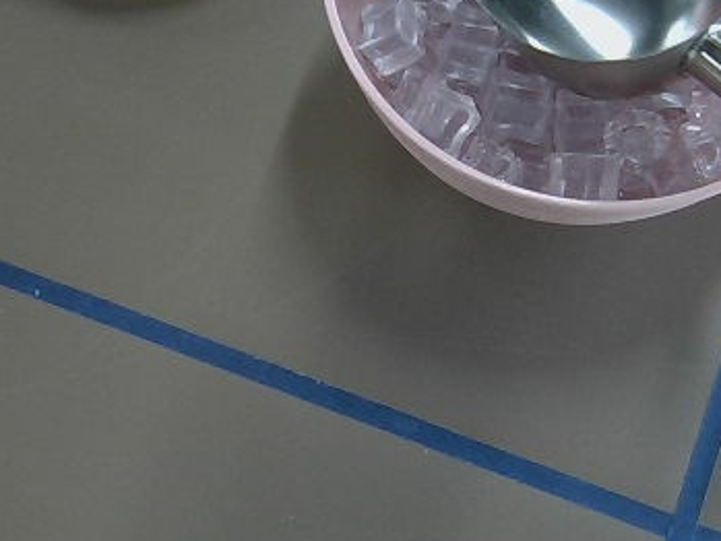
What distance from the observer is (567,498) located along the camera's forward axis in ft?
1.274

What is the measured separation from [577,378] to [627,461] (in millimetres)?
40

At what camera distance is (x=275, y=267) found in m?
0.420

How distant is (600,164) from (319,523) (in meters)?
0.184

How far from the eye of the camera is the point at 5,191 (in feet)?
1.426

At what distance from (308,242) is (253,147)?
5.2 centimetres

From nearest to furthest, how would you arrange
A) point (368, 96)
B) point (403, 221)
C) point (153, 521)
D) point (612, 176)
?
point (368, 96) < point (612, 176) < point (153, 521) < point (403, 221)

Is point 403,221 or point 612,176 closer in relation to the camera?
point 612,176

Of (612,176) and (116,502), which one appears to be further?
(116,502)

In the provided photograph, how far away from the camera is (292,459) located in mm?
398

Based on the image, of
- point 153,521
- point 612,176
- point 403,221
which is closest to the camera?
point 612,176

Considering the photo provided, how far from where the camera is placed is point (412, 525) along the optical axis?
1.275ft

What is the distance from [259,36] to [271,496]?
21.0cm

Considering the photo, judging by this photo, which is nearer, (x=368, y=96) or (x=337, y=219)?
(x=368, y=96)

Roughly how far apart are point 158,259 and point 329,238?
0.075m

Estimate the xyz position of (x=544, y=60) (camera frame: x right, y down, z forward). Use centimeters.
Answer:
(6.8, -7.8, 35.3)

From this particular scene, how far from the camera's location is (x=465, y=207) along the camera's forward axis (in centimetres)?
42.3

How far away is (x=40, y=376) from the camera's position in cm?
41.1

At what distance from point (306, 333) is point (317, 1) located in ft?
0.522

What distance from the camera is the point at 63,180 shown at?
0.435 meters

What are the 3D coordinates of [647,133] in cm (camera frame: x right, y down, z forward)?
(11.3, -5.4, 37.1)

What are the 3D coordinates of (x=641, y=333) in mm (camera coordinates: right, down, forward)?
(121, 27, 405)

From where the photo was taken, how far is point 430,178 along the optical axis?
16.83 inches
